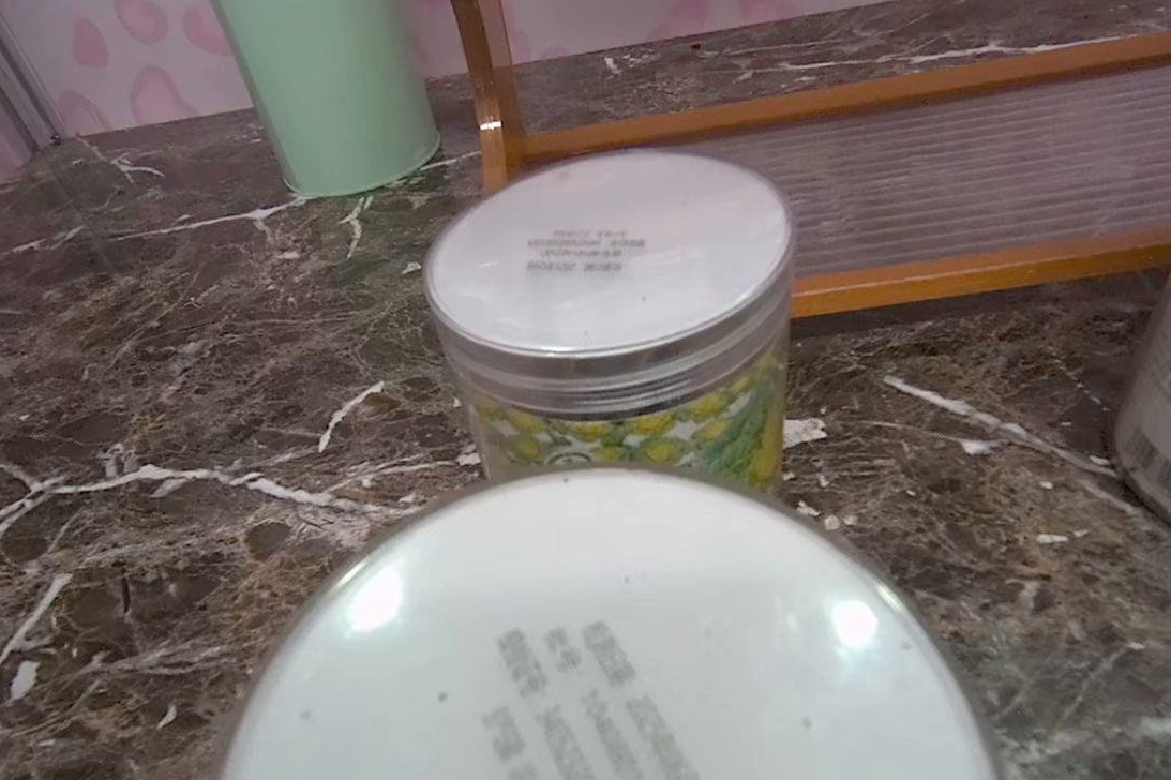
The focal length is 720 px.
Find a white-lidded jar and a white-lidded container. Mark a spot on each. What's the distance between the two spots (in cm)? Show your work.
White-lidded jar: pixel (611, 284), depth ≈ 14.7 cm
White-lidded container: pixel (597, 708), depth ≈ 7.1 cm
Difference across the image ≈ 5.8 cm
Depth difference = 14.7 - 7.1 = 7.6 cm
Distance = √(difference across the image² + depth difference²) = √(5.8² + 7.6²) = 9.6 cm
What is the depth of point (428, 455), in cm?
27.3
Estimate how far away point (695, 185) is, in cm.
16.8
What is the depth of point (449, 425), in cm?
28.4
